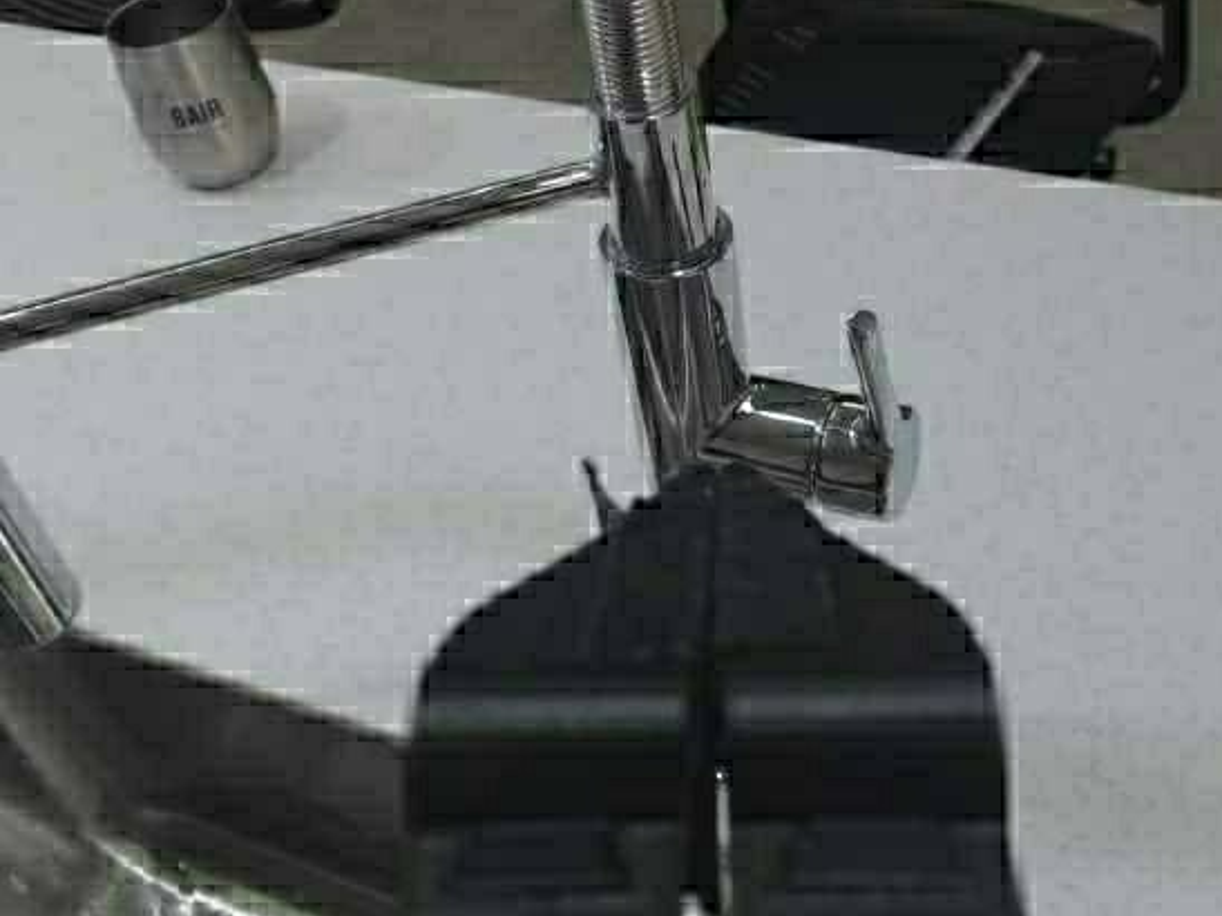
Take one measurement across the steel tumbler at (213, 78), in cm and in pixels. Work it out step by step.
True size ≈ 8.2 cm
Endpoints: (133, 114), (257, 59)
Size in pixels = √((257 − 133)² + (114 − 59)²) = 136 px
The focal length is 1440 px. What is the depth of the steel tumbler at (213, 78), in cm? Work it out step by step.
Depth = focal length × true size / size in pixels = 1440 × 8.2 / 136 = 86.8 cm
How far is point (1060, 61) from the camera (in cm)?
155.8
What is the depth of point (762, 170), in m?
0.91
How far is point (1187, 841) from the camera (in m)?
0.55
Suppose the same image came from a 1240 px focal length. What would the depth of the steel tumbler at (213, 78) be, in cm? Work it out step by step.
Depth = focal length × true size / size in pixels = 1240 × 8.2 / 136 = 74.8 cm
